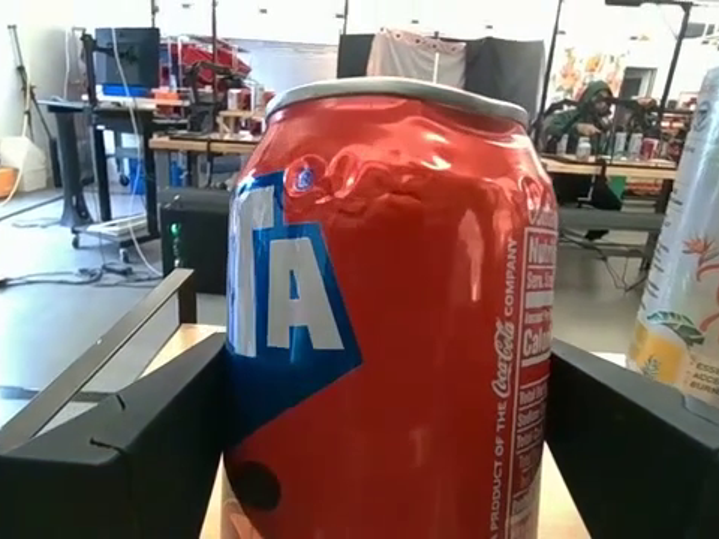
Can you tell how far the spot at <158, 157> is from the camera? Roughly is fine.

327 cm

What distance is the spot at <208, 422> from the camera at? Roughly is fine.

9 cm

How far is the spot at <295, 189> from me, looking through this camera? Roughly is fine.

8 cm

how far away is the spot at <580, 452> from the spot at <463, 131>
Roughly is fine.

6 cm

